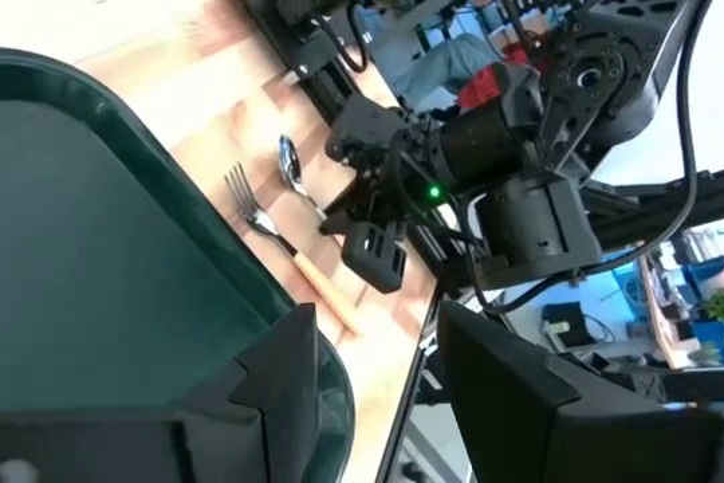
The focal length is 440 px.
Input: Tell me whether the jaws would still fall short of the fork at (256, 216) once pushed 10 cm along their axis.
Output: yep
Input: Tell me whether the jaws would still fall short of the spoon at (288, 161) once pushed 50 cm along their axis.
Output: nope
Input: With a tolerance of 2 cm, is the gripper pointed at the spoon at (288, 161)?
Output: nope
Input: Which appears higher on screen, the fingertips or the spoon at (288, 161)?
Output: The spoon at (288, 161) is higher in the photo.
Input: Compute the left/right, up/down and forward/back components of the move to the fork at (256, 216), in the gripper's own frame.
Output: Using the gripper's own axes, the move from the fingertips to the fork at (256, 216) is 0.078 m to the left, 0.046 m down and 0.256 m forward.
